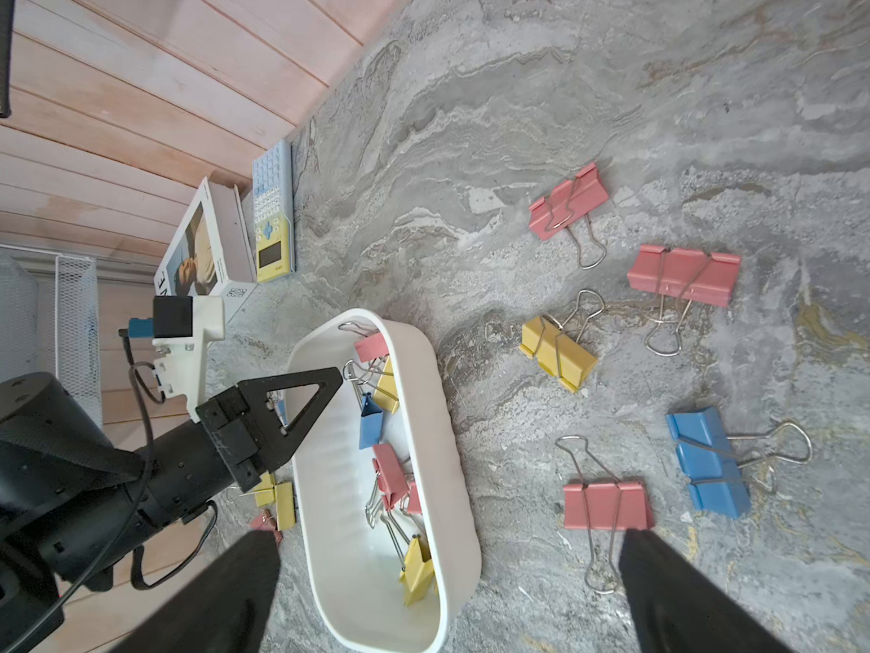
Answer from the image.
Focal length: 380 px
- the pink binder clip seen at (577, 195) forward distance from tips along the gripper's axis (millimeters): 193
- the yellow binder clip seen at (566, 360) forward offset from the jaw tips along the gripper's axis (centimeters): 15.3
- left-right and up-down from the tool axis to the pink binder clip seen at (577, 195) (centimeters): 7.9 to the right and 5.3 up
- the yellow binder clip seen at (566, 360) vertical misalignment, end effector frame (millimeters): 38 down
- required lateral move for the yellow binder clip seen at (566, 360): right
